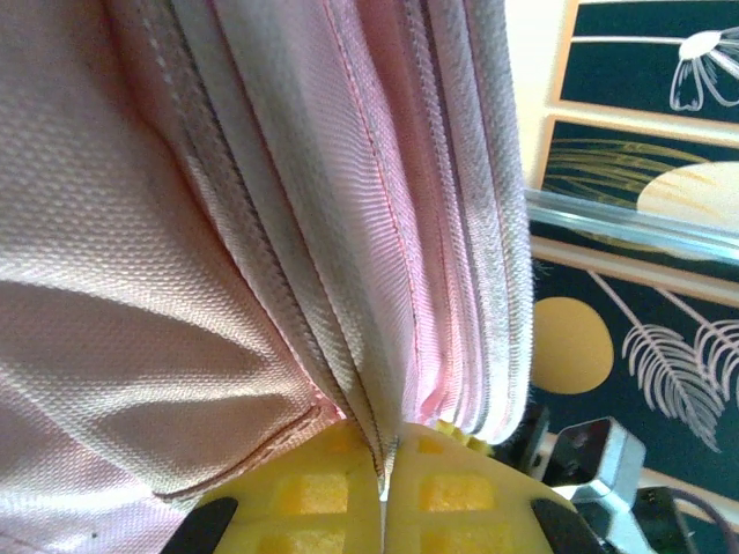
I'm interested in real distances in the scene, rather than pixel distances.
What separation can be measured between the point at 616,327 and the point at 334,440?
864 millimetres

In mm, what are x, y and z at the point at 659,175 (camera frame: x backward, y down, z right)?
(-726, -162, 463)

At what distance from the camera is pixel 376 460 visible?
76 mm

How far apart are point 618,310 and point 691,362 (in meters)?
0.14

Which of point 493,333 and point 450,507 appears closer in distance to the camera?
point 450,507

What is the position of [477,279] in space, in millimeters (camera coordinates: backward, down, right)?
(-102, 1, 24)

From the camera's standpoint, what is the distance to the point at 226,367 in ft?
0.29

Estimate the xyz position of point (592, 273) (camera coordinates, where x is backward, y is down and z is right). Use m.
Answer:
(-0.858, -0.006, 0.419)

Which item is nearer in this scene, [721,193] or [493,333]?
[493,333]

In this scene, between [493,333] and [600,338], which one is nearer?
[493,333]

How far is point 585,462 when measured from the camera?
23.2 cm

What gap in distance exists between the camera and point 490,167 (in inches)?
3.52

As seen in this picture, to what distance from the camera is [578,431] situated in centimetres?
25.4

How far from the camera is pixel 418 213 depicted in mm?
98

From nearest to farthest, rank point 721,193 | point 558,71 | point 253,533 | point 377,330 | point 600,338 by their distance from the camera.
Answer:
point 253,533
point 377,330
point 558,71
point 721,193
point 600,338

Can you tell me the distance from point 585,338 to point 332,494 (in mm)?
856

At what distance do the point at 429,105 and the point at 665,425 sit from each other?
861 mm

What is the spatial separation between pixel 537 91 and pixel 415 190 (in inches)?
26.14

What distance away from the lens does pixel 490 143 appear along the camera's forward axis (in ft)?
0.29

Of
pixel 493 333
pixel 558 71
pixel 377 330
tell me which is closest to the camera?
pixel 377 330

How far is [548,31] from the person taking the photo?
0.57 meters

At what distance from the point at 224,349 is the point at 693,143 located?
30.20 inches

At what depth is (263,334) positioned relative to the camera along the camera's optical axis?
0.279 feet
